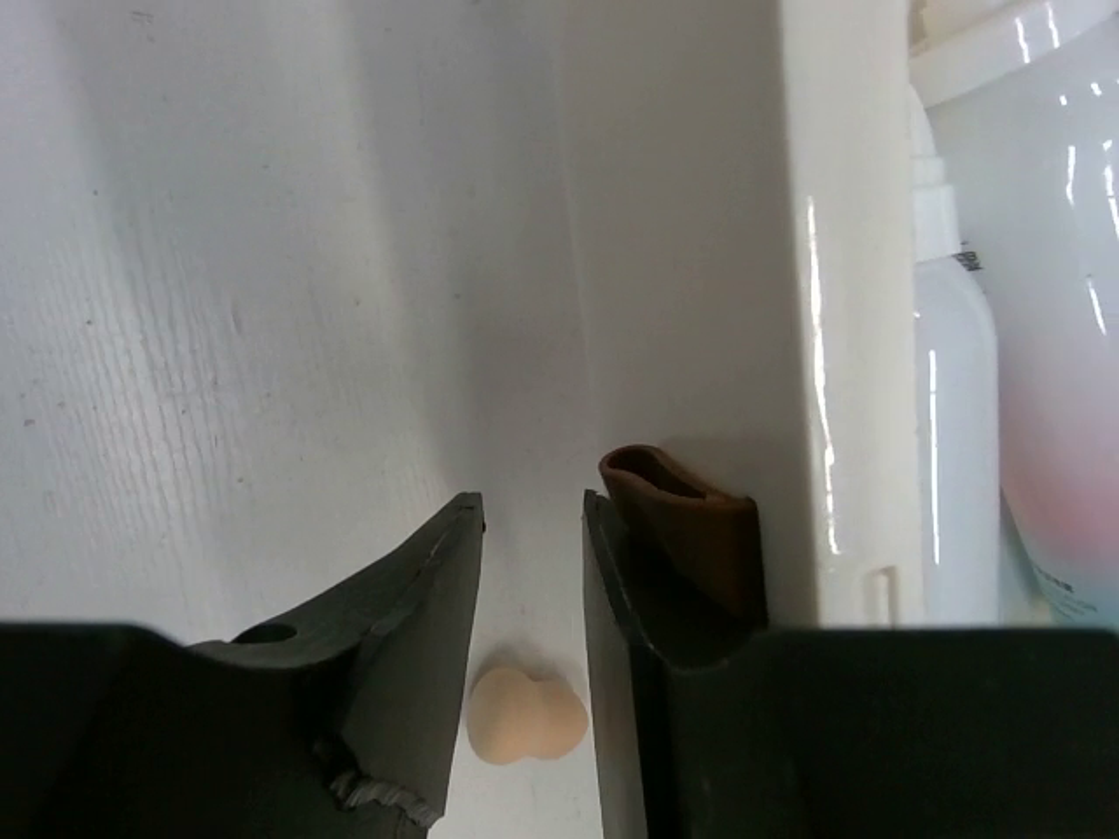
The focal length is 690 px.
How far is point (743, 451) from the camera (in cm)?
9.4
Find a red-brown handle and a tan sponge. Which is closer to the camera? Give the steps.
Red-brown handle: at (686, 525), depth ≈ 9.5 cm
Tan sponge: at (525, 715), depth ≈ 28.8 cm
Depths: 9.5 < 28.8
Closer to the camera: red-brown handle
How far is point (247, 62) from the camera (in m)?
0.238
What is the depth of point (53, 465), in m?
0.245
